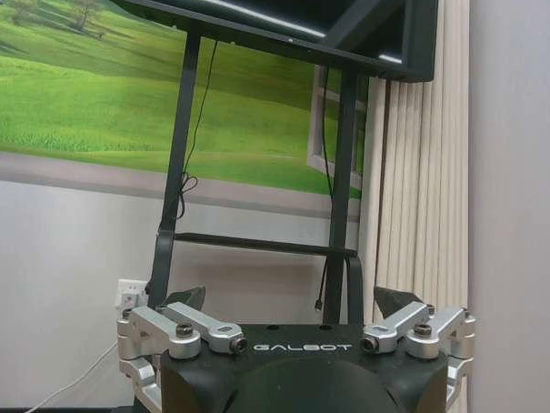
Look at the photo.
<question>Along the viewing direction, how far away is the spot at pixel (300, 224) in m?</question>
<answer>1.2 m.</answer>
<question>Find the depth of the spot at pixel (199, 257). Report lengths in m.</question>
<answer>1.1 m.</answer>
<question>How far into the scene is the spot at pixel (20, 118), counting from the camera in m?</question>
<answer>1.0 m.</answer>
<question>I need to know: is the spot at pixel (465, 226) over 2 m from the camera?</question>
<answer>No.</answer>
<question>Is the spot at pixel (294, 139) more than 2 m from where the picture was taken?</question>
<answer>No.</answer>
